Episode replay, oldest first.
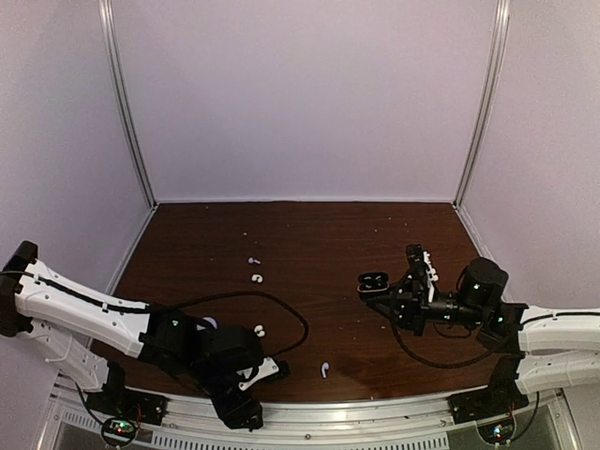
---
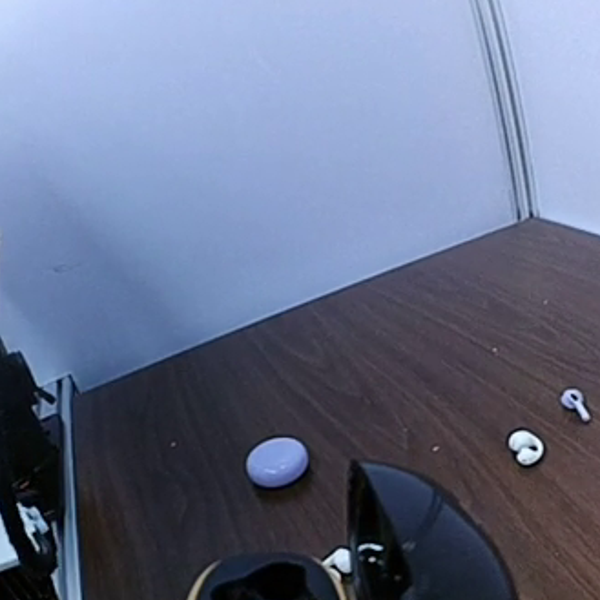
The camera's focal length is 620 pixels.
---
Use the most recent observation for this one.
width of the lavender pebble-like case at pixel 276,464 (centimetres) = 5
